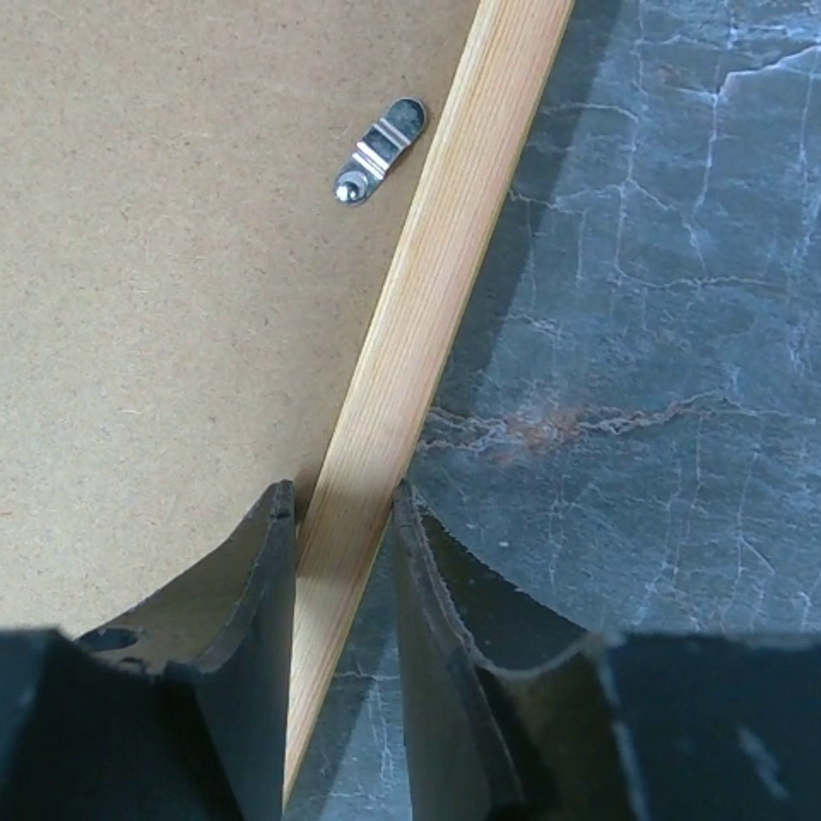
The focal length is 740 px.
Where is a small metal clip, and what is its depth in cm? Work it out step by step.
Position in the image: (399, 127)
Edge pixels: (339, 200), (419, 102)
Size in the image = sqrt((419 - 339)**2 + (200 - 102)**2) = 127 px
True size ~ 2.5 cm
Distance from the camera = focal length * true size / size in the image = 740 * 2.5 / 127 = 14.6 cm
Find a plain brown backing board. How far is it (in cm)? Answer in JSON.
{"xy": [11, 269], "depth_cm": 16.6}
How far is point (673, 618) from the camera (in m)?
0.15
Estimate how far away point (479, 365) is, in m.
0.15
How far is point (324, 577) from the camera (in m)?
0.15
